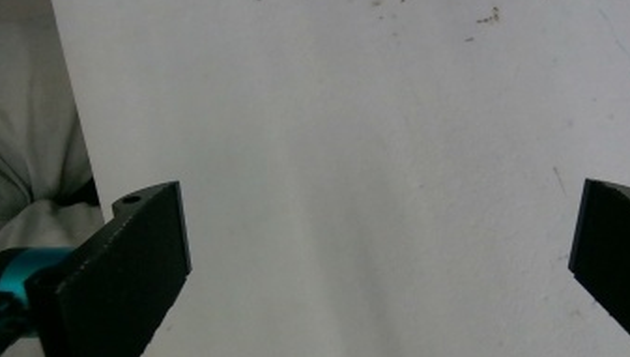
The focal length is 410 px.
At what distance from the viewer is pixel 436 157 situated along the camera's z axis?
0.707 ft

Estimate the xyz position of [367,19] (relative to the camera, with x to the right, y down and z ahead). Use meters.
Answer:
(0.030, -0.092, 0.231)

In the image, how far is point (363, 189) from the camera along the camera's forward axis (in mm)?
217

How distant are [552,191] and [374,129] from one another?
98 mm

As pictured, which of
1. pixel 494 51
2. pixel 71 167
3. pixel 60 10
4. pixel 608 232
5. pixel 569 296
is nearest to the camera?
pixel 608 232

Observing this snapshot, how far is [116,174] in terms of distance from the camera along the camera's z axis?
0.763 ft

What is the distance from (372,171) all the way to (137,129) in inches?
5.33

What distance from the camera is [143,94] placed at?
0.783 feet

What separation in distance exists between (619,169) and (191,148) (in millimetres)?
230

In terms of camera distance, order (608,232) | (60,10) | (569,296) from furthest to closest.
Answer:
(60,10) > (569,296) > (608,232)

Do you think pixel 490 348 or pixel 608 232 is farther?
pixel 490 348

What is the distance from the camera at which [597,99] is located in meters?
0.211

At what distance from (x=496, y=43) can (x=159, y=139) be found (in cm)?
19.7

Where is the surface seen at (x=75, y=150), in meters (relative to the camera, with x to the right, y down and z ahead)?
(-0.244, -0.029, 0.425)

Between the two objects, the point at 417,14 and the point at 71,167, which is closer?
the point at 417,14

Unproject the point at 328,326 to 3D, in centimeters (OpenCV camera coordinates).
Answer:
(0.7, 7.5, 20.9)

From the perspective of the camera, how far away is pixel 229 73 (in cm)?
23.5

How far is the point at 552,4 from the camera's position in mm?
222

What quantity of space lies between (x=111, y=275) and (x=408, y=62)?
7.68 inches

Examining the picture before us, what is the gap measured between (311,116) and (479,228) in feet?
0.354

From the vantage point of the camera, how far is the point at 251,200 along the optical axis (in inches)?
8.76

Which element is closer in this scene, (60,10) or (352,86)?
(352,86)

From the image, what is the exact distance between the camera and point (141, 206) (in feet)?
0.268
